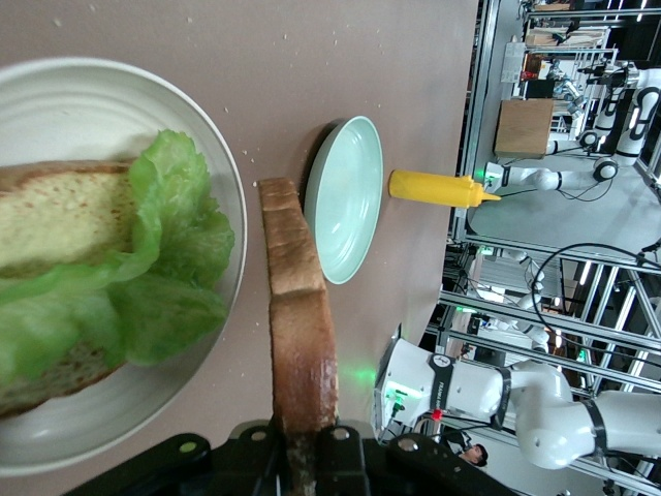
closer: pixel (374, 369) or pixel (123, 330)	pixel (123, 330)
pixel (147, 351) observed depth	21.7 cm
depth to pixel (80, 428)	21.4 cm
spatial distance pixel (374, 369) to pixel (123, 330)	71.0 cm
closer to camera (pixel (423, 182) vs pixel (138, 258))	pixel (138, 258)
